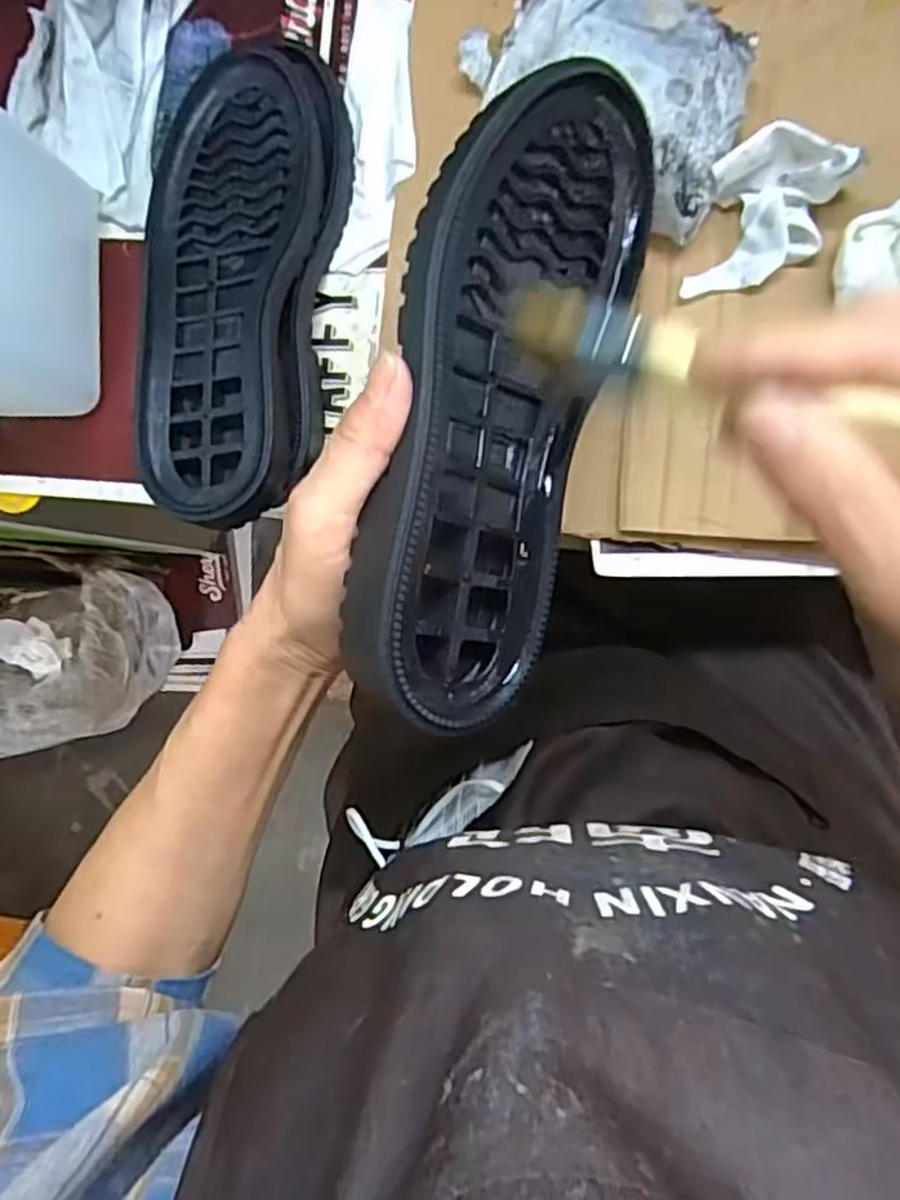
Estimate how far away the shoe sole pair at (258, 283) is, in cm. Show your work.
Edges: (267, 38), (211, 528)
True size ~ 24.6 cm
Size in pixels = sqrt((267 - 211)**2 + (528 - 38)**2) = 493 px
Focal length ~ 770 px
Depth = focal length * true size / size in pixels = 770 * 24.6 / 493 = 38.4 cm
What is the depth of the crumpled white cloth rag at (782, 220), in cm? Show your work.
Edges: (783, 119), (696, 299)
True size ~ 8.8 cm
Size in pixels = sqrt((783 - 696)**2 + (299 - 119)**2) = 200 px
Depth = focal length * true size / size in pixels = 770 * 8.8 / 200 = 33.9 cm
